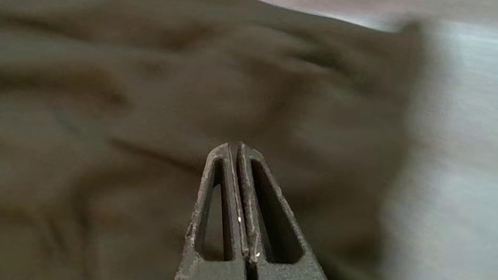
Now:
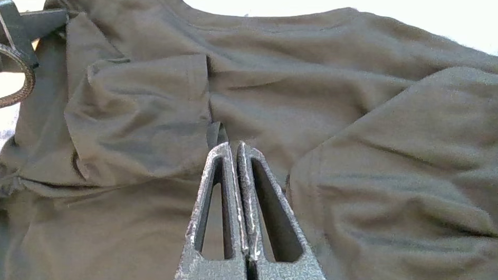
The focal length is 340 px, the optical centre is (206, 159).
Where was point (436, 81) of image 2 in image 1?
[201, 53]
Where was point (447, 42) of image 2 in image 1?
out of view
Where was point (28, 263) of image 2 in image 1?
out of view
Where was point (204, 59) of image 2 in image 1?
out of view
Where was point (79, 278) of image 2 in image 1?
out of view
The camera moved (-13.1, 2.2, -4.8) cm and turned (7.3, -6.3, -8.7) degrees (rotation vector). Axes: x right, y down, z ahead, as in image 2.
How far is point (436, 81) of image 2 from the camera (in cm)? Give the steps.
Same point in image 1: (201, 53)
Lens distortion: small
Corrected for the turn = (201, 53) rotated by (-7.3, 6.3, 8.7) degrees = (250, 102)
Parallax in x = 250 - 436 = -186 px
Pixels from centre = 250 - 206 = 44 px
Depth = (focal length * move right - pixels from centre * move ahead) / parallax = (340 * (-13.1) - 44 * (-4.8)) / (-186) = (-4454 - (-211.2)) / (-186) = -4242.8 / (-186) = 22.8 cm
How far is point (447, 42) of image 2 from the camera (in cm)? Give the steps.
Same point in image 1: out of view, so can't triangulate
Estimated depth ~ 24.1 cm
